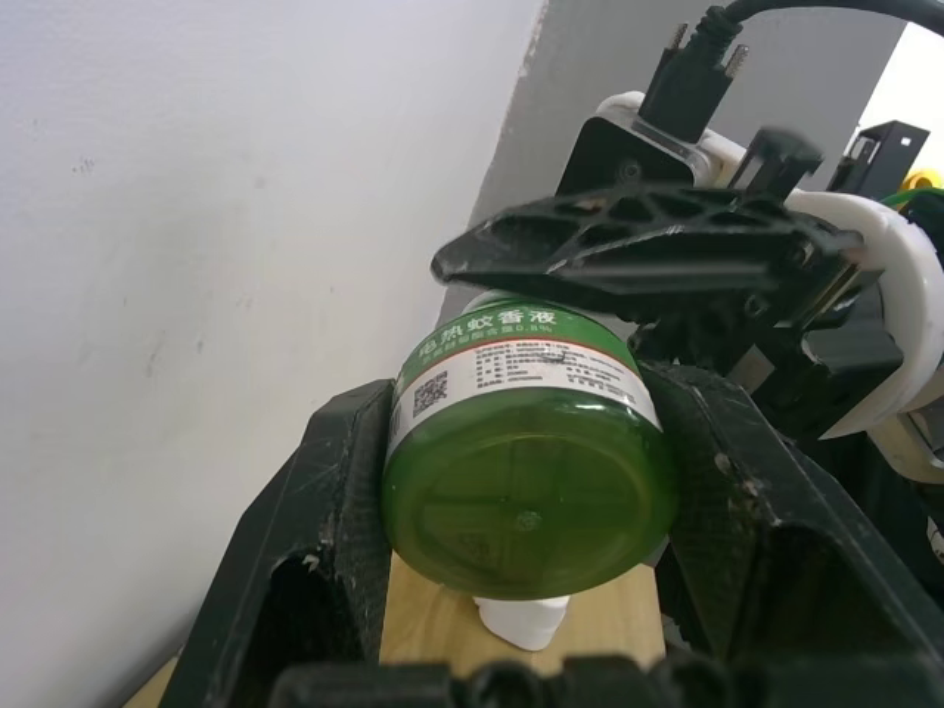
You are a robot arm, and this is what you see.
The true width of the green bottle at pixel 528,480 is 4 cm.
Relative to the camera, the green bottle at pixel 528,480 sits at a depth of 8 cm.
